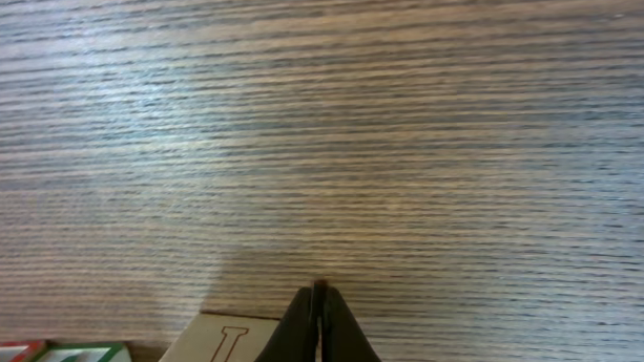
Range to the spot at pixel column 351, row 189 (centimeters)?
9.2 centimeters or so.
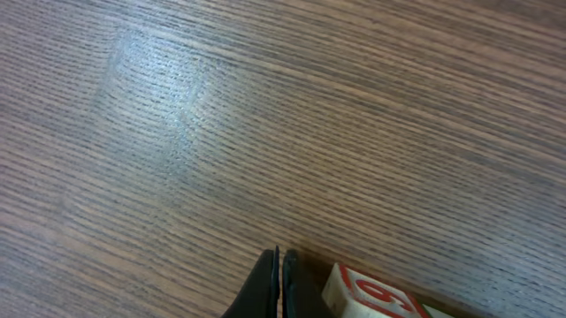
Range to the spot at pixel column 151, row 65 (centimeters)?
11.5 centimeters or so.
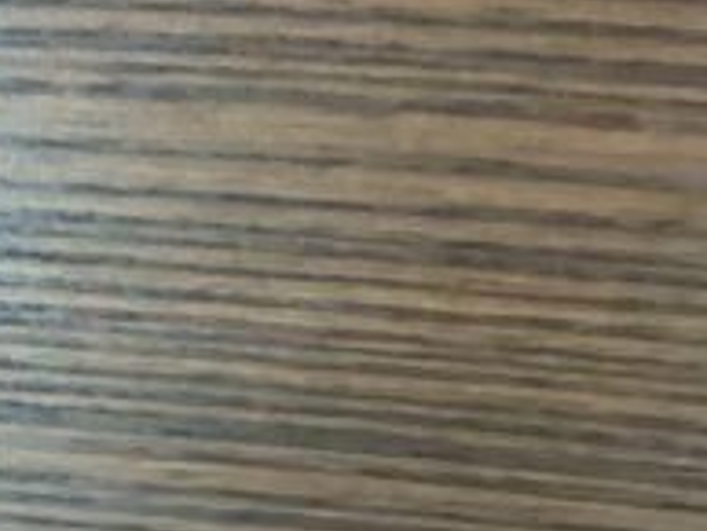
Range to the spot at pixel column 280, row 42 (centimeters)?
9.6 centimeters or so.
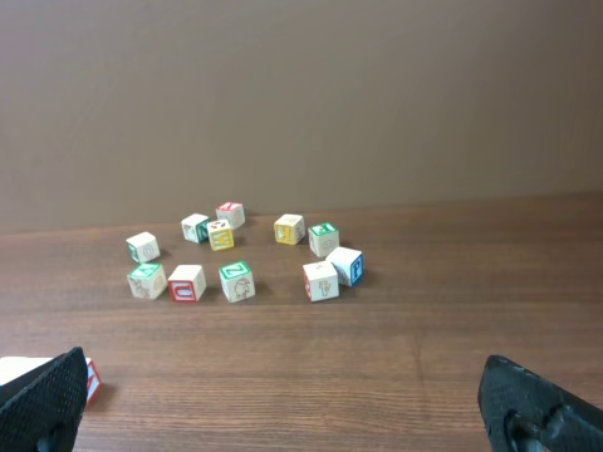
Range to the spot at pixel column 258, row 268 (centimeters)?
50.0 centimeters or so.
